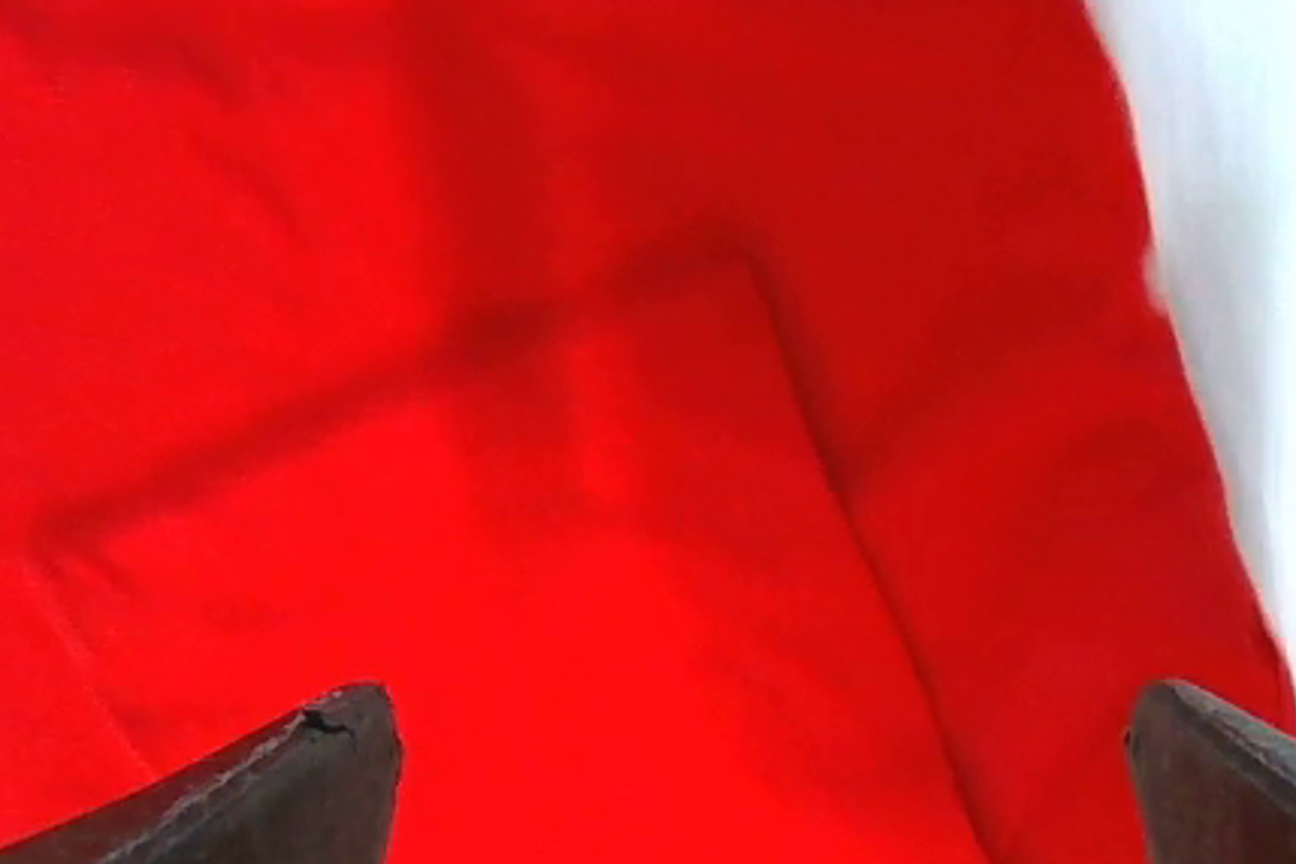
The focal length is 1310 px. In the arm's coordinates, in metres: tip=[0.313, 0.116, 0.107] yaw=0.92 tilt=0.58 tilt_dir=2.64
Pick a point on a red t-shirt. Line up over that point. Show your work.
Red t-shirt: at (533, 421)
Where the gripper would land: (817, 488)
Offset right in the picture ≈ -0.054 m
Offset up in the picture ≈ 0.012 m
Picture right, in the arm's axes = (cos(yaw), sin(yaw)) = (cos(0.92), sin(0.92)) = (0.606, 0.796)
Picture up, in the arm's axes = (-sin(yaw), cos(yaw)) = (-0.796, 0.606)
Move = offset right × picture right + offset up × picture up = -0.054 × (0.606, 0.796) + 0.012 × (-0.796, 0.606) = (-0.042, -0.036) m
Goal = tip + move = (0.313, 0.116) + (-0.042, -0.036) = (0.271, 0.080) m
Length of the move = √((-0.042)² + (-0.036)²) = 0.055 m
Lined up to begin with (within 0.02 m)? 0.055 ≥ 0.02, so no
